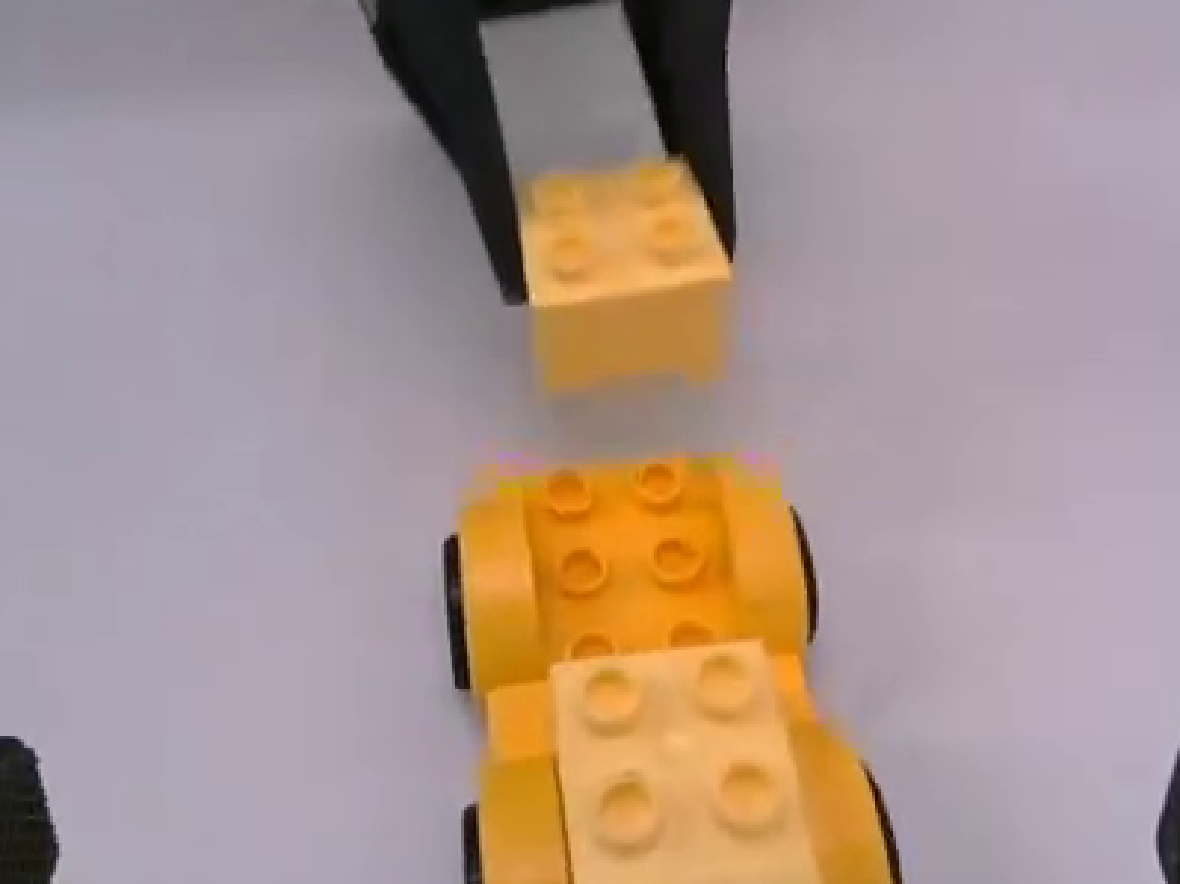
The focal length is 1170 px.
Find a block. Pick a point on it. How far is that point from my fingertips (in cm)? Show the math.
Where the fingertips would meet: pixel (603, 796), depth: about 9.5 cm
Block: pixel (628, 267), depth: about 18.5 cm
Forward = object depth - fingertip depth = 18.5 - 9.5 = 9.0 cm
Right of the fingertips: about 0.5 cm
Down from the fingertips: about -5.1 cm
Distance = sqrt(forward^2 + right^2 + down^2) = sqrt(9.0^2 + 0.5^2 + (-5.1)^2) = 10.4 cm
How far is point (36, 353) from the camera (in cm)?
25.5
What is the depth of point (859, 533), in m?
0.225
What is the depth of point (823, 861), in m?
0.152
